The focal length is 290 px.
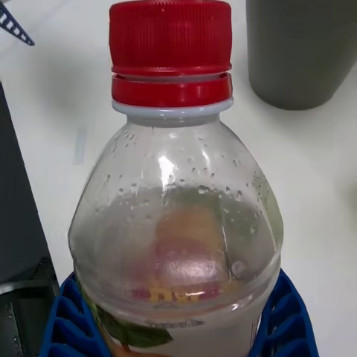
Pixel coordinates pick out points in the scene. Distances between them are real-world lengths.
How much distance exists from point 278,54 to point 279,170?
168 mm

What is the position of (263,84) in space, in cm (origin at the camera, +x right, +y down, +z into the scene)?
(13.7, -15.1, 46.4)

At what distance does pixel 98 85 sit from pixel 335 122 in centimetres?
42.8

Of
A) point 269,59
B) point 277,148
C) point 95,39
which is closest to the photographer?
point 269,59

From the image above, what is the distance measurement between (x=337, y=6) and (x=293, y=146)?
216mm

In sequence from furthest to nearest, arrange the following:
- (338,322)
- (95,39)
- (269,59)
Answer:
(95,39) > (269,59) > (338,322)

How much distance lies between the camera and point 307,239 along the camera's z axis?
40.5 cm

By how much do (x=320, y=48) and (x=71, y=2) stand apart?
598 millimetres

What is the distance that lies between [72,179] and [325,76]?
0.413 metres

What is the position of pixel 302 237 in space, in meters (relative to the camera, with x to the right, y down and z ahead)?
(0.171, 0.081, 0.407)

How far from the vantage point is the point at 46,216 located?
1.507 ft

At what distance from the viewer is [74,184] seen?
1.571 feet

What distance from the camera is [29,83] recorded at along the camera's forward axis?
1.902ft

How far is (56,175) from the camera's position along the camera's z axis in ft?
1.605

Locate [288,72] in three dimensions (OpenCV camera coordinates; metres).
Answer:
(0.154, -0.148, 0.403)

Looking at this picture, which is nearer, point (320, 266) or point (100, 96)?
point (320, 266)

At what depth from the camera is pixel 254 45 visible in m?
0.411

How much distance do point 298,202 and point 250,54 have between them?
23.8cm

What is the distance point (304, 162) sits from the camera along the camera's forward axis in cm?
44.9

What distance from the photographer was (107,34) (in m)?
0.616

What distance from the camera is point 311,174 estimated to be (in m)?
0.440
